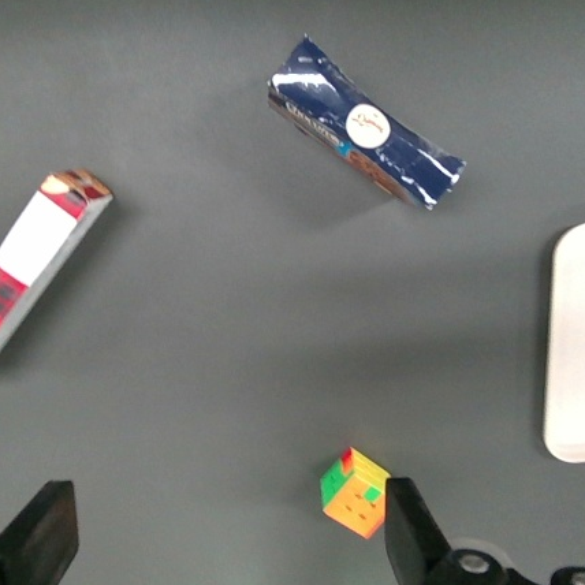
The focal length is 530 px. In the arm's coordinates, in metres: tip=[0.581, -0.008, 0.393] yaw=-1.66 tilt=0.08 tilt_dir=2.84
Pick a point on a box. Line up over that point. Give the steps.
Box: at (71, 200)
Spot straight below the gripper: (256, 269)
Gap right in the image ≈ -0.149 m
Gap up in the image ≈ 0.073 m
Image right, in the arm's axes = (cos(yaw), sin(yaw)) = (cos(-1.66), sin(-1.66)) = (-0.089, -0.996)
Image up, in the arm's axes = (-sin(yaw), cos(yaw)) = (0.996, -0.089)
Move = gap right × image right + gap up × image up = -0.149 × (-0.089, -0.996) + 0.073 × (0.996, -0.089) = (0.086, 0.142) m
Target = tip + move = (0.581, -0.008) + (0.086, 0.142) = (0.667, 0.134) m
Distance to move = √(0.086² + 0.142²) = 0.166 m
Already lined up (within 0.02 m)? 0.166 ≥ 0.02, so no
